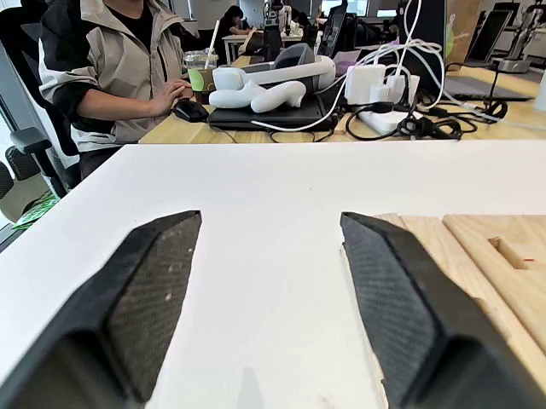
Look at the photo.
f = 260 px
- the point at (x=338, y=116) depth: 54 cm
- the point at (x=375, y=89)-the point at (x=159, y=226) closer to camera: the point at (x=159, y=226)
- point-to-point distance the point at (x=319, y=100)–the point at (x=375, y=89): 12 cm
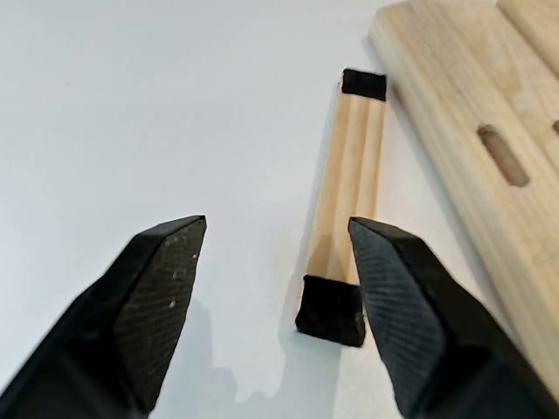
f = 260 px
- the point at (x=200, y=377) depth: 10 cm
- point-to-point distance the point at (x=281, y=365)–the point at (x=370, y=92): 15 cm
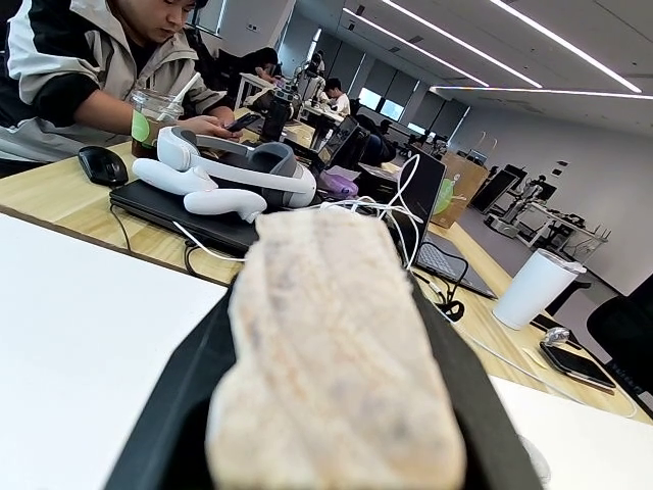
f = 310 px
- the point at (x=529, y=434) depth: 41 cm
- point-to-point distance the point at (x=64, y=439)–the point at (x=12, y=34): 88 cm
